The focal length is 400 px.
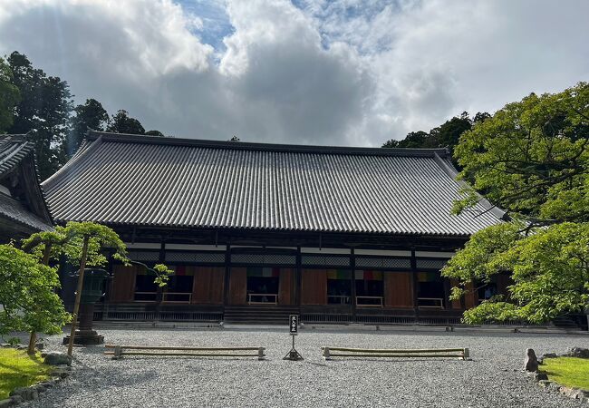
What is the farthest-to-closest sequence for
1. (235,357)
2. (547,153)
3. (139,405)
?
(235,357) > (547,153) > (139,405)

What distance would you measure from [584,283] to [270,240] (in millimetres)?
13181

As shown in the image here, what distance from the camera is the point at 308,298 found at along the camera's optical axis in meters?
17.9

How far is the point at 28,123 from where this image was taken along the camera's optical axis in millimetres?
41969

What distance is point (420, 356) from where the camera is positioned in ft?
31.9

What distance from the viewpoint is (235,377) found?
7.62 metres

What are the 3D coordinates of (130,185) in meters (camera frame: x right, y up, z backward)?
(-8.51, 0.96, -20.88)

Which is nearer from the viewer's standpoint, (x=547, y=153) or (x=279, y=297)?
(x=547, y=153)

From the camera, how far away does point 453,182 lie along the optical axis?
24812 mm

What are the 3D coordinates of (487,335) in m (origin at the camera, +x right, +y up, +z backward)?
(7.57, -5.15, -15.84)

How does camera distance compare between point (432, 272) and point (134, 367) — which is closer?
point (134, 367)

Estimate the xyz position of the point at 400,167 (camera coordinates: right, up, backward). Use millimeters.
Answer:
(7098, 2467, -27109)

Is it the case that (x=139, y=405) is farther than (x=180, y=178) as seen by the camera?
No

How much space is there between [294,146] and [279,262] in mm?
12318

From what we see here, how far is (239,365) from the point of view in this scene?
862cm

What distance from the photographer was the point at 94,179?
21297 mm

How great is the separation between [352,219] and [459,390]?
11591 millimetres

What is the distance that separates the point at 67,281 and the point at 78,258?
7181 millimetres

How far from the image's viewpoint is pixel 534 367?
28.1 feet

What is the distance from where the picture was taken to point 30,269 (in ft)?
20.8

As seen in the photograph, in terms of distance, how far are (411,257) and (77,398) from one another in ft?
49.1

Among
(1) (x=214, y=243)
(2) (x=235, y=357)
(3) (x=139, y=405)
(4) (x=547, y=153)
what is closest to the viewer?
(3) (x=139, y=405)

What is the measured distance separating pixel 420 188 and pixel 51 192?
19641mm
